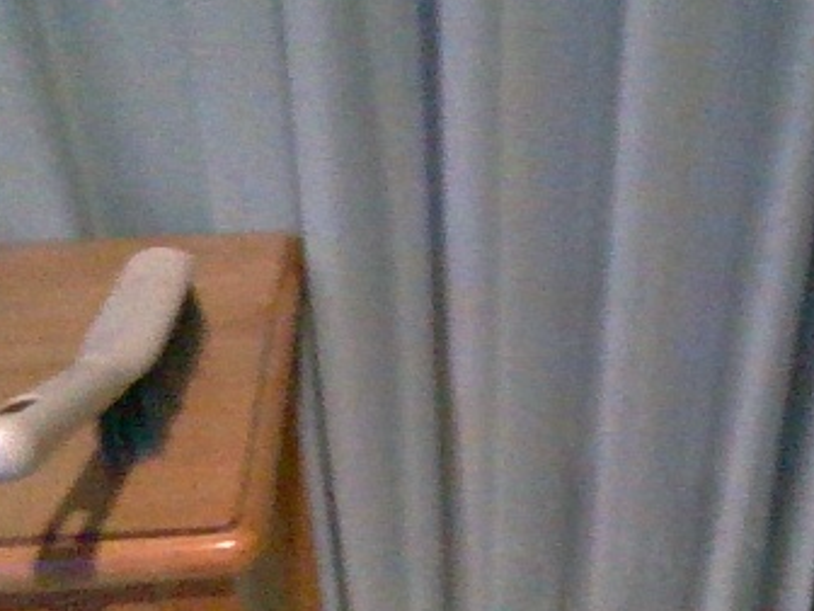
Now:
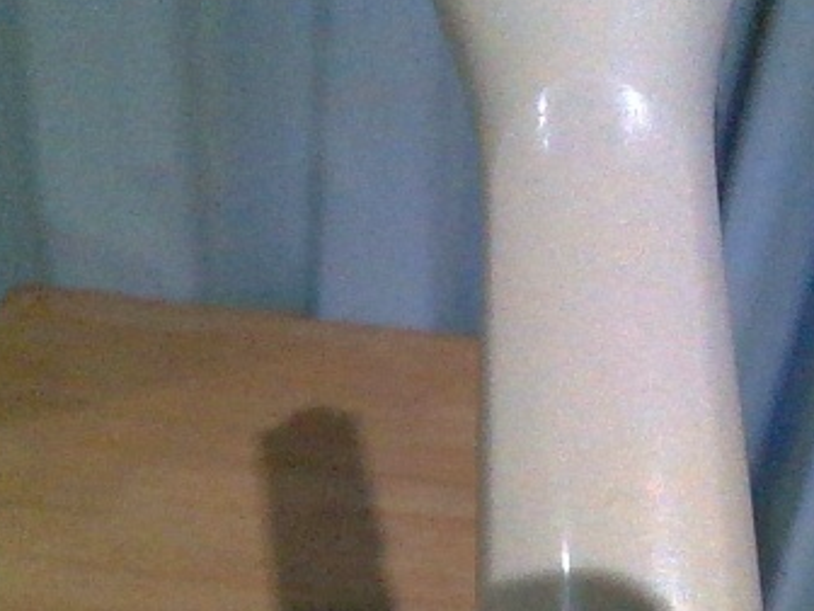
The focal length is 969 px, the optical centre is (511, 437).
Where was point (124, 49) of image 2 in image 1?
out of view
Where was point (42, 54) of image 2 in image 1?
out of view
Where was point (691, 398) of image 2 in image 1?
moved
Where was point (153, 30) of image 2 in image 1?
out of view
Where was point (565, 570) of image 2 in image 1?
moved
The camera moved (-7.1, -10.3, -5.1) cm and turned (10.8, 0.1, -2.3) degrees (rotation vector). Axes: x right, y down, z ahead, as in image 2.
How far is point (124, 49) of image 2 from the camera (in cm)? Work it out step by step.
Match in image 1: out of view, so can't triangulate
Estimated depth ≈ 61.7 cm
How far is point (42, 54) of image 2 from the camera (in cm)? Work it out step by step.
Match in image 1: out of view, so can't triangulate
Estimated depth ≈ 61.6 cm
